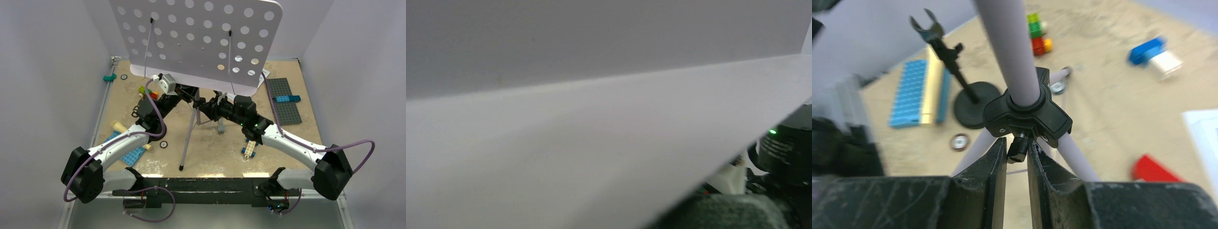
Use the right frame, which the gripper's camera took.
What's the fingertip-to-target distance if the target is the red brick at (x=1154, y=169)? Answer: The red brick at (x=1154, y=169) is 255 millimeters away.
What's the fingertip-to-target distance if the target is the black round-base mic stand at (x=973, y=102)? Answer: The black round-base mic stand at (x=973, y=102) is 308 millimeters away.
